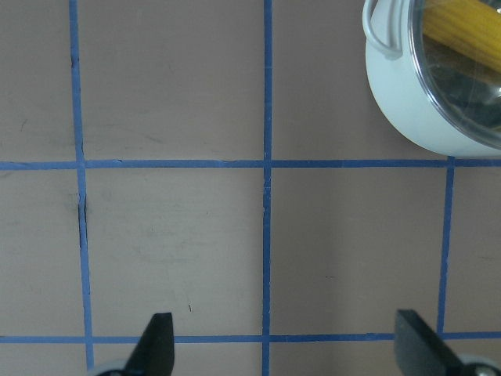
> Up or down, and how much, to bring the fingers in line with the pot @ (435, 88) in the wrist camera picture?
13.1 cm up
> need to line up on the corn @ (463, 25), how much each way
20.3 cm right / 20.2 cm up
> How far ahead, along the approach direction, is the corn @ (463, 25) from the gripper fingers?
Around 22.9 cm
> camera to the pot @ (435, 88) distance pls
Around 33.1 cm
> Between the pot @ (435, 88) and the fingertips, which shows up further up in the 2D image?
The pot @ (435, 88)
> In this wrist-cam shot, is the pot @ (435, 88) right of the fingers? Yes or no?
Yes
